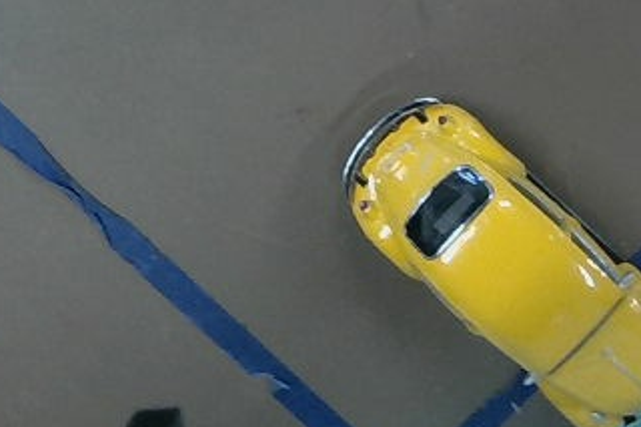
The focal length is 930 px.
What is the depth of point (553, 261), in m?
0.254
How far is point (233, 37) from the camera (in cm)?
28.1
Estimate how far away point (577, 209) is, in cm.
29.5
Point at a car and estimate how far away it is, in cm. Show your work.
Position in the image: (449, 205)
Endpoints: (465, 322), (568, 210)
Size in pixels = sqrt((568 - 465)^2 + (322 - 210)^2) = 152 px
True size: about 4.4 cm
Distance = focal length * true size / size in pixels = 930 * 4.4 / 152 = 26.9 cm
